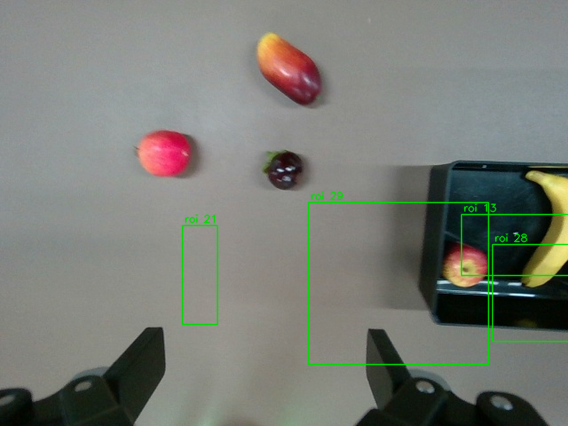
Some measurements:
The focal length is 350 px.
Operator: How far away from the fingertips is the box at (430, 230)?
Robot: 17.5 inches.
